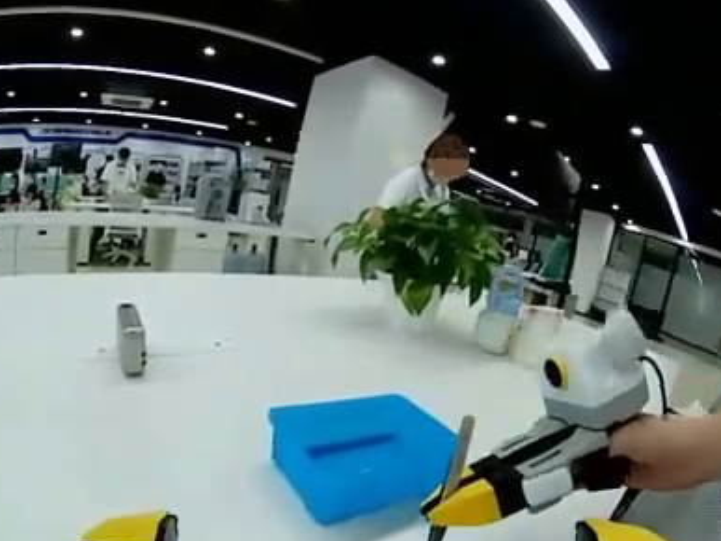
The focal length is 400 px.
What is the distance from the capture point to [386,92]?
10.683ft

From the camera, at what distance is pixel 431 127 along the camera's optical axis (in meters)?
3.58

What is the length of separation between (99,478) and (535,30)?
3.24 m

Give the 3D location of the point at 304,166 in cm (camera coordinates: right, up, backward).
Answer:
(-56.1, 104.6, -383.4)

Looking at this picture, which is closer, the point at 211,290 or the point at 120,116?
the point at 211,290

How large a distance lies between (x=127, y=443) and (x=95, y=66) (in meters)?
5.19

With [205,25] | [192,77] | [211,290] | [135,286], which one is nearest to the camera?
[135,286]

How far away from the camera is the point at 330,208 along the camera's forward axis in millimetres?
3421

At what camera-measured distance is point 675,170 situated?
3.28 meters

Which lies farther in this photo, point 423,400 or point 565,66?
point 565,66

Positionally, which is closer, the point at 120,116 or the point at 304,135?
the point at 304,135

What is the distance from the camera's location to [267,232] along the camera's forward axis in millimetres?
3073

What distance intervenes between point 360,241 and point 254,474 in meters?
0.60

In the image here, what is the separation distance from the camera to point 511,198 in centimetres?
513.1

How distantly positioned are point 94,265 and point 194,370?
4582 millimetres

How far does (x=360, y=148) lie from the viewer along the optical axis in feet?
10.61

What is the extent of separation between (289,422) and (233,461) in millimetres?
69

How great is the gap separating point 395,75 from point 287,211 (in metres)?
1.73

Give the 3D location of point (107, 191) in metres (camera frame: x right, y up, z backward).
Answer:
(-3.455, 1.213, -4.519)

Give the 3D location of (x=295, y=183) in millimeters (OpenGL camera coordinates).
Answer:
(-667, 897, -3934)

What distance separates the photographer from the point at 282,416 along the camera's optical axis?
35.2 centimetres

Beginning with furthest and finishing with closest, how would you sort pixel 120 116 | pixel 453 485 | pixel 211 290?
pixel 120 116
pixel 211 290
pixel 453 485

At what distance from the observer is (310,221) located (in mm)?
3645
